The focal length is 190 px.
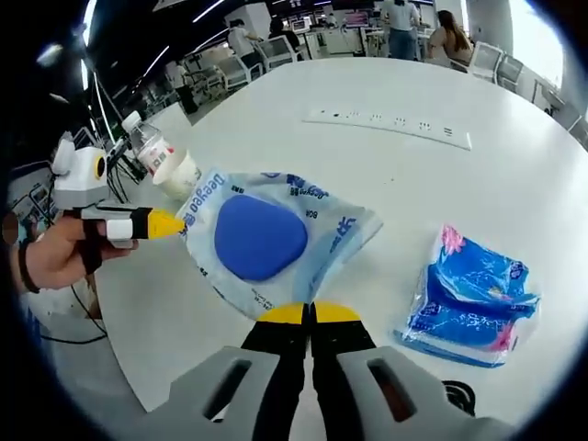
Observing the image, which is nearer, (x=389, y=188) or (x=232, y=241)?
(x=232, y=241)

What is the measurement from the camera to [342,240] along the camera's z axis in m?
0.129

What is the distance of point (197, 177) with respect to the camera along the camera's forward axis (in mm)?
225

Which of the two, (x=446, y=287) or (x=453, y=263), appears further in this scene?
(x=453, y=263)

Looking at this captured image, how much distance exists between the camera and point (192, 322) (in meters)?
0.162

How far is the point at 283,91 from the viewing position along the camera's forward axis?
463 millimetres

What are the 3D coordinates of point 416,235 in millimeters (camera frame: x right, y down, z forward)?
(105, 19, 158)

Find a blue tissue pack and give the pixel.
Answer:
(473, 298)

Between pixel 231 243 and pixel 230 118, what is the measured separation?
409mm

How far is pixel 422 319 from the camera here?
4.37 inches

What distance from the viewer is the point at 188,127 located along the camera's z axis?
1604 millimetres

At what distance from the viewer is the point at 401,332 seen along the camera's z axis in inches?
4.46

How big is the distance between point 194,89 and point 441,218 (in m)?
5.228

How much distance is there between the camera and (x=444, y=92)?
301 millimetres

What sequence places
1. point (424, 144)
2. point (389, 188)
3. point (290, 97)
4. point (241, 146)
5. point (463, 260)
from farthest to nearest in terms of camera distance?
point (290, 97) → point (241, 146) → point (424, 144) → point (389, 188) → point (463, 260)

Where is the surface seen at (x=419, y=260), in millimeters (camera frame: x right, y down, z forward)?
(101, 39, 145)

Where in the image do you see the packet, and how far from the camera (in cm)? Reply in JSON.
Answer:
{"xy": [267, 239], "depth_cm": 15.5}

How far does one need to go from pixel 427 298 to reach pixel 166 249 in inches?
12.42

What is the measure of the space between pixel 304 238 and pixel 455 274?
13.4 centimetres
